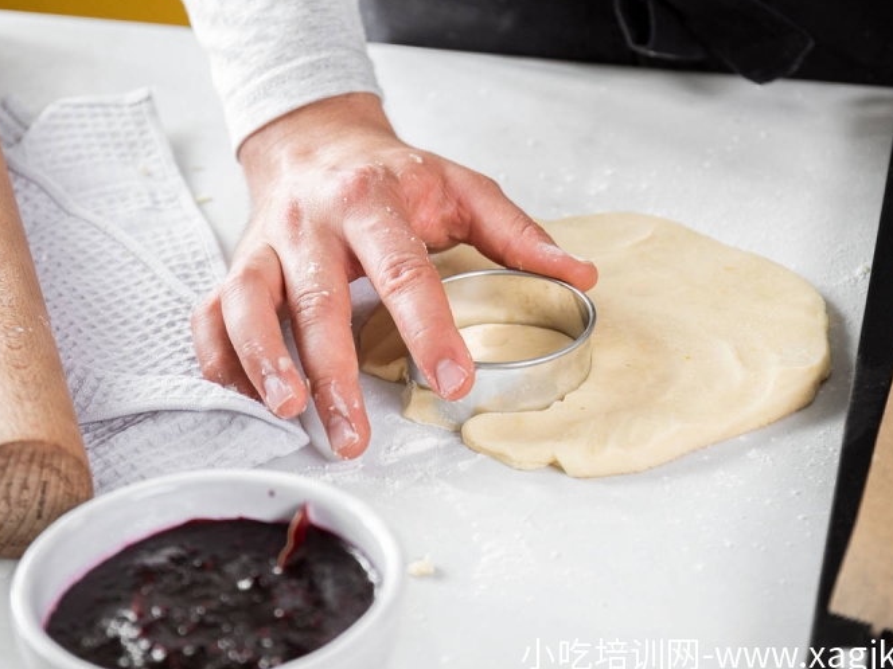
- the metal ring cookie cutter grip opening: 8.4 centimeters
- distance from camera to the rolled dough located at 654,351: 83.8 centimeters
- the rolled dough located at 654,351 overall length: 21.8 centimeters
